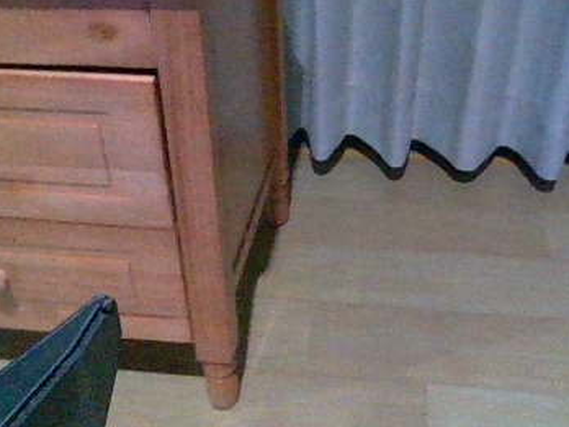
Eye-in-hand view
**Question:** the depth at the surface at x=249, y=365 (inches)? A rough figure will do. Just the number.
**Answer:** 31

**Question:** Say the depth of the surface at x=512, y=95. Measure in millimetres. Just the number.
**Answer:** 1022

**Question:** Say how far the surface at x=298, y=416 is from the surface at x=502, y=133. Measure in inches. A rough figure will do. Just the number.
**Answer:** 24

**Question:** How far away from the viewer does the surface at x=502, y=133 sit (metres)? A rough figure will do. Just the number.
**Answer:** 1.07

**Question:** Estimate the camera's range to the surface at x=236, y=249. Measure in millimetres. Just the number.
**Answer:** 645

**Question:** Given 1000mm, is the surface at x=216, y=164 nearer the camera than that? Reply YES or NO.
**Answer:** YES.

